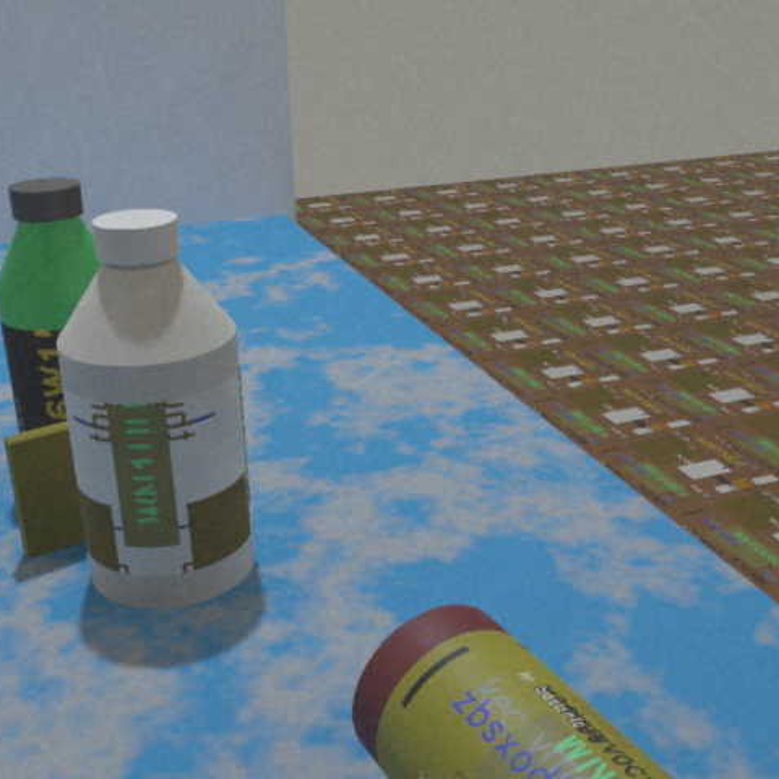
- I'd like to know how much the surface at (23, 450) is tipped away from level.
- About 89°
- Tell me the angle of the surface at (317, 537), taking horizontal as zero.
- About 0°
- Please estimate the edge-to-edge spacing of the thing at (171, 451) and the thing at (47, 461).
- About 11 millimeters
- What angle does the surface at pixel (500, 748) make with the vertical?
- About 60°
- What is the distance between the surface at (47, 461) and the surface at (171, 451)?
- About 79 millimeters
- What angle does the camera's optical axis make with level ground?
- About 23°
